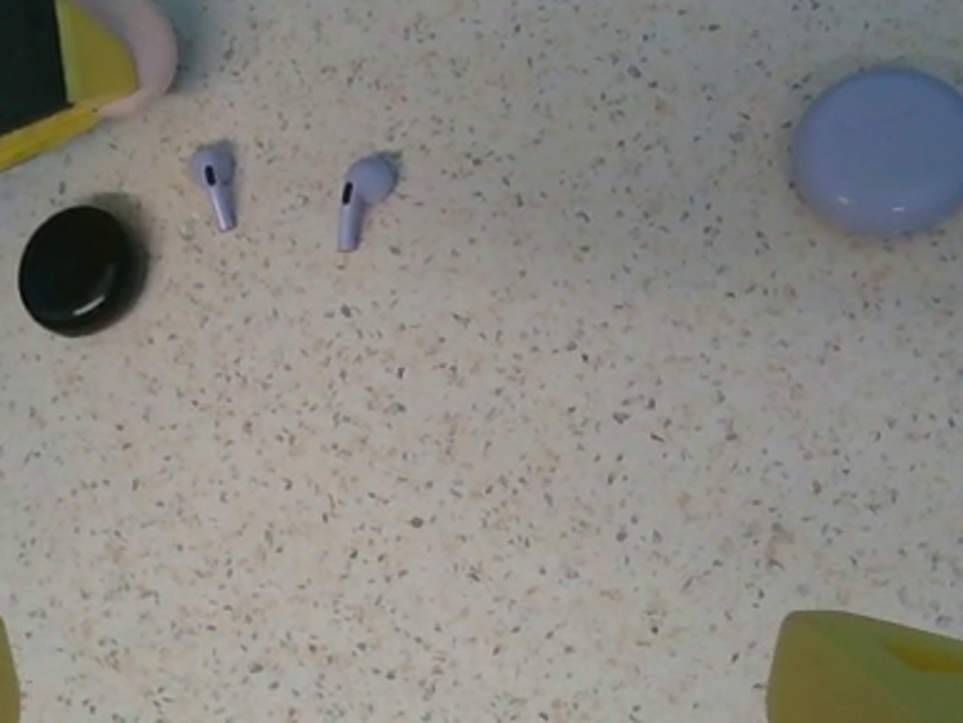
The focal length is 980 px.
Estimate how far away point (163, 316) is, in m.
0.358
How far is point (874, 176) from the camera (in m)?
0.268
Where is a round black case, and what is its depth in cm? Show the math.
Location: (86, 273)
Endpoints: (33, 318), (128, 222)
Size in the image = sqrt((128 - 33)^2 + (318 - 222)^2) = 135 px
Actual size: about 4.9 cm
Distance = focal length * actual size / size in the image = 980 * 4.9 / 135 = 35.6 cm
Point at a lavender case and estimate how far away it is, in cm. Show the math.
Location: (886, 151)
Endpoints: (877, 235), (897, 69)
Size in the image = sqrt((897 - 877)^2 + (235 - 69)^2) = 167 px
Actual size: about 4.8 cm
Distance = focal length * actual size / size in the image = 980 * 4.8 / 167 = 28.2 cm
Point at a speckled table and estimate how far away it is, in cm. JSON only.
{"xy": [574, 469], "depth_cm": 29.5}
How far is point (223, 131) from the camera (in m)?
0.370
